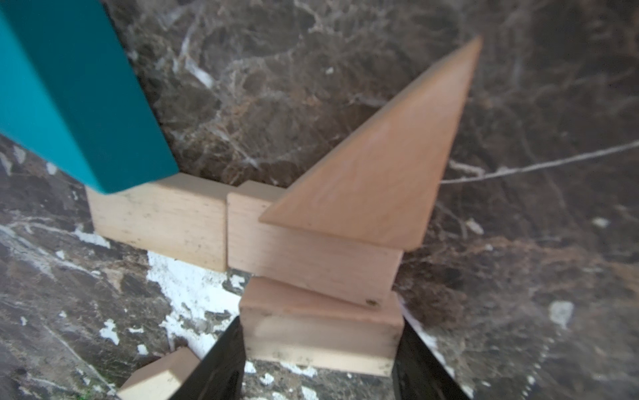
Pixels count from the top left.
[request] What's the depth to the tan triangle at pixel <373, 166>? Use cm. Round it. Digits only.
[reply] 5
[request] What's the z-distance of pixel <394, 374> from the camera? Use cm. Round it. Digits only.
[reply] 9
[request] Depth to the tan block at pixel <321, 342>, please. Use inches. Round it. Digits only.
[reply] 3
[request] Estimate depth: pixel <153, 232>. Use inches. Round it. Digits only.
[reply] 3
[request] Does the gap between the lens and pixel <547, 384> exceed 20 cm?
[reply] No
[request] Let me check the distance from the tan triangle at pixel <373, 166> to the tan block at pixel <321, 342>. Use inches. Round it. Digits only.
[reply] 3
